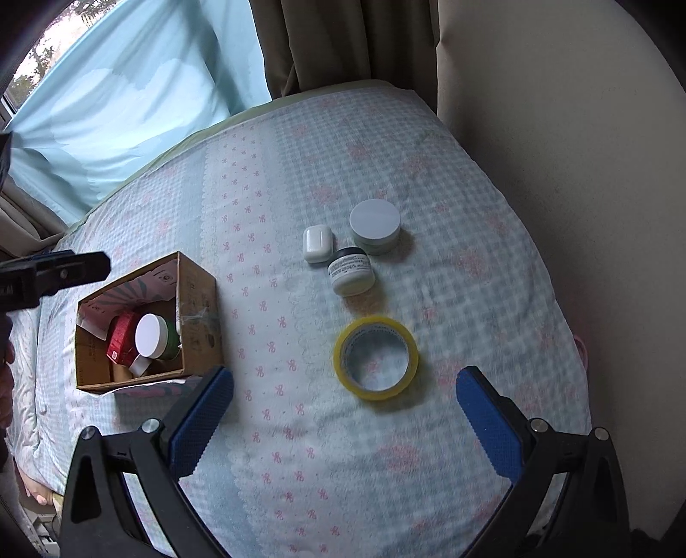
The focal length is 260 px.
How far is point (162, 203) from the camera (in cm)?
48.2
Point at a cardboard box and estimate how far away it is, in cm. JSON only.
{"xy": [160, 281], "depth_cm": 33.7}
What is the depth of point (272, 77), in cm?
54.5
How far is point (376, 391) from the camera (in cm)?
26.8
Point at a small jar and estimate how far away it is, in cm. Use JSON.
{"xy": [351, 274], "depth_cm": 30.5}
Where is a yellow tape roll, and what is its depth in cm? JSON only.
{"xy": [356, 338], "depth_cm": 30.7}
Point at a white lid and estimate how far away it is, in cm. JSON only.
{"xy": [375, 219], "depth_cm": 33.4}
